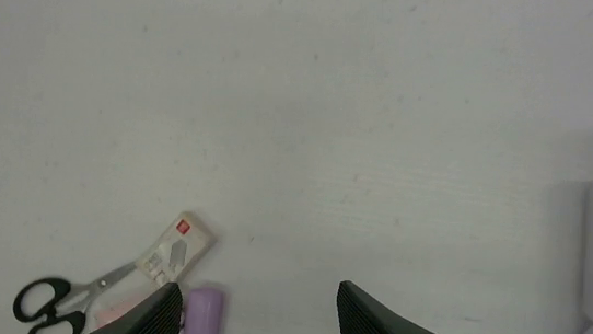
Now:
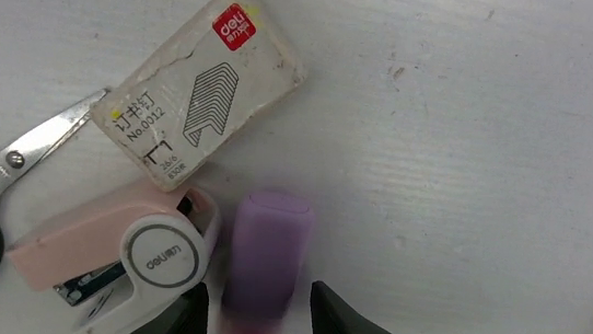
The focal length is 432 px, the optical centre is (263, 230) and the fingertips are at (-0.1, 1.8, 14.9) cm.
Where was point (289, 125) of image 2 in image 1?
[212, 259]
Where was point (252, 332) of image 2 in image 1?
out of view
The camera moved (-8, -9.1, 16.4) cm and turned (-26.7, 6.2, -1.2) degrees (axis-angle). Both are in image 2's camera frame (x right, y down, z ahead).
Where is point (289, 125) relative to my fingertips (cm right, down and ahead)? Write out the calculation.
Same point in image 1: (212, 259)
Lens distortion: small
With the camera's turn undone = (212, 259) rotated by (26.7, -6.2, 1.2) degrees = (158, 44)
Parallax in x = 158 - 289 = -131 px
Pixels from centre = 158 - 263 = -105 px
Depth = (focal length * move right - pixels from centre * move ahead) / parallax = (432 * (-8) - (-105) * 16.4) / (-131) = (-3456 - (-1722)) / (-131) = -1734 / (-131) = 13.2 cm
Right of the camera = (x - centre x) * depth / focal length = (289 - 263) * 13.2 / 432 = 0.8 cm
Down from the camera = (y - centre y) * depth / focal length = (125 - 230) * 13.2 / 432 = -3.2 cm
From the fingertips = (right, down, depth) - fingertips = (0.8, -3.2, 13.2) - (-0.1, 1.8, 14.9) = (0.9, -5.0, -1.7) cm
Between the fingers? no
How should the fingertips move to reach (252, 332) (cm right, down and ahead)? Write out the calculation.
Same point in image 1: out of view, so can't triangulate
Depth by eye ≈ 14.8 cm
Right of the camera = (x - centre x) * depth / focal length = (252 - 263) * 14.8 / 432 = -0.4 cm
Down from the camera = (y - centre y) * depth / focal length = (332 - 230) * 14.8 / 432 = 3.5 cm
From the fingertips = (right, down, depth) - fingertips = (-0.4, 3.5, 14.8) - (-0.1, 1.8, 14.9) = (-0.3, 1.7, -0.1) cm
Between the fingers? yes
